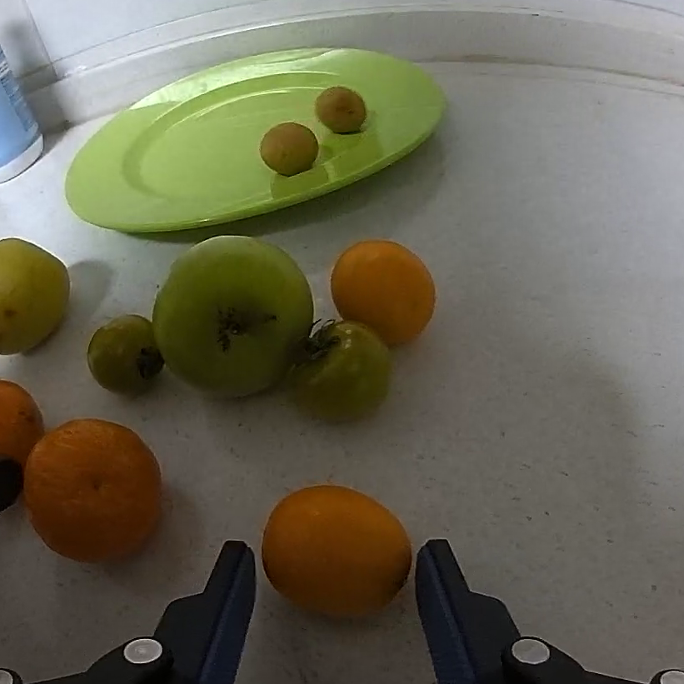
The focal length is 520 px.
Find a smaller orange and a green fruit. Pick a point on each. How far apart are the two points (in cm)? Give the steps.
Smaller orange: at (380, 280), depth ≈ 15.2 cm
Green fruit: at (15, 292), depth ≈ 16.8 cm
Difference in the image plane ≈ 13.8 cm
Depth difference = 16.8 − 15.2 = 1.6 cm
Distance = √(difference in the image plane² + depth difference²) = √(13.8² + 1.6²) = 13.9 cm
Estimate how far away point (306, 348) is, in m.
0.147
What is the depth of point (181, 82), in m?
0.303
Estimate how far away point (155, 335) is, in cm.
14.8
